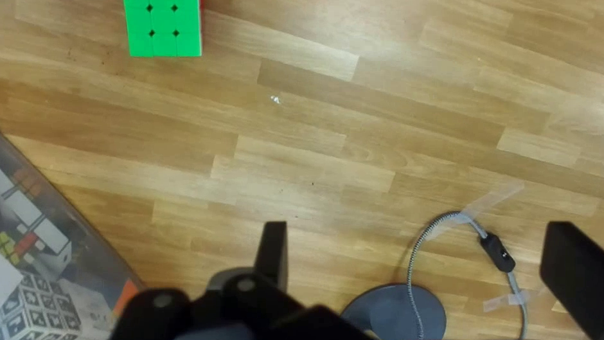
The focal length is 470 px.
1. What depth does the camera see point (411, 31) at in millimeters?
463mm
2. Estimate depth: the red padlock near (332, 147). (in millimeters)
not in this picture
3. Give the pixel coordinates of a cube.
(163, 20)
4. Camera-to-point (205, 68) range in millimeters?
459mm
